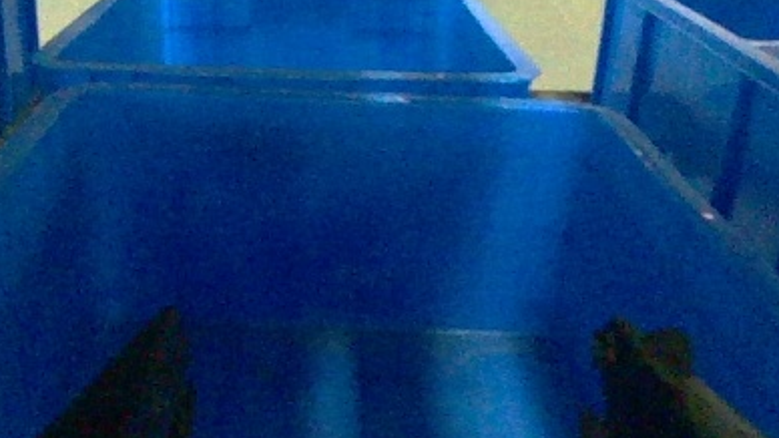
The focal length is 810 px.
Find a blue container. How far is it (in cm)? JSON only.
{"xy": [253, 23], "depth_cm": 88.5}
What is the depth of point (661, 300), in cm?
36.1
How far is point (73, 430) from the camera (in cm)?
7.7
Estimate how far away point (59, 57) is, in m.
0.53
